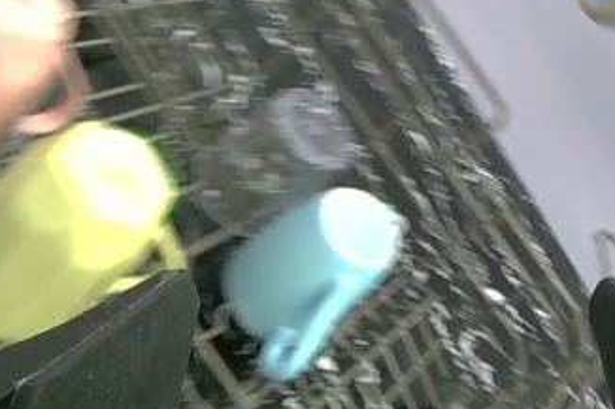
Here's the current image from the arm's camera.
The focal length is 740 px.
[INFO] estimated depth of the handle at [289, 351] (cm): 47.2
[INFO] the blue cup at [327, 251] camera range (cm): 45.0
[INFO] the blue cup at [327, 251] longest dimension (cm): 12.7
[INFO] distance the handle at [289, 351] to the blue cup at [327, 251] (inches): 2.9
